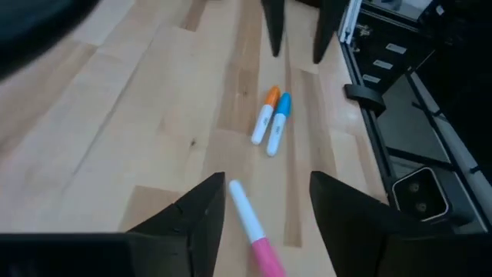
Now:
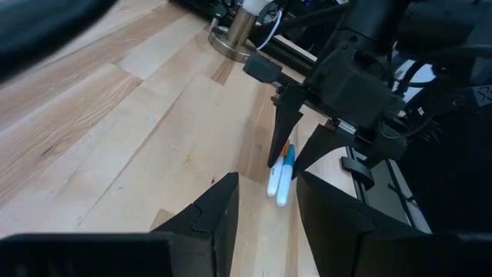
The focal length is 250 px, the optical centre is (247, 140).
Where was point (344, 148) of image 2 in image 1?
[347, 74]
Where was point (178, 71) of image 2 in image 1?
[139, 26]
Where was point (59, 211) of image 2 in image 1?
[23, 210]
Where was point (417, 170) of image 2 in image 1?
[444, 81]
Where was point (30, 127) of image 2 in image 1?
out of view
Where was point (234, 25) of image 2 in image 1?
out of view
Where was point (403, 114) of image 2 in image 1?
[418, 18]
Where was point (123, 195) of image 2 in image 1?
[92, 178]
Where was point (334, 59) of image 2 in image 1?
moved
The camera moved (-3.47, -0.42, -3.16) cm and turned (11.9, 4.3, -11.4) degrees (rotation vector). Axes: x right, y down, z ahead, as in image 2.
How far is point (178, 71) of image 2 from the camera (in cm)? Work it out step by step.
Same point in image 1: (139, 26)
Lens distortion: small
Corrected for the turn = (139, 26) rotated by (-11.9, -4.3, 11.4) degrees = (144, 62)
Shift in x = 144 - 178 = -34 px
Pixels from centre = 144 - 247 = -103 px
Depth = (focal length × move right - pixels from centre × move ahead) / shift = (250 × (-3.47) - (-103) × (-3.16)) / (-34) = (-867.5 - 325.48) / (-34) = -1192.98 / (-34) = 35.1 cm
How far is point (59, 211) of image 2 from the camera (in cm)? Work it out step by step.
Same point in image 1: (23, 210)
Lens distortion: small
Corrected for the turn = (23, 210) rotated by (-11.9, -4.3, 11.4) degrees = (-47, 222)
Shift in x = -47 - 59 = -106 px
Pixels from centre = -47 - 247 = -294 px
Depth = (focal length × move right - pixels from centre × move ahead) / shift = (250 × (-3.47) - (-294) × (-3.16)) / (-106) = (-867.5 - 929.04) / (-106) = -1796.54 / (-106) = 16.9 cm
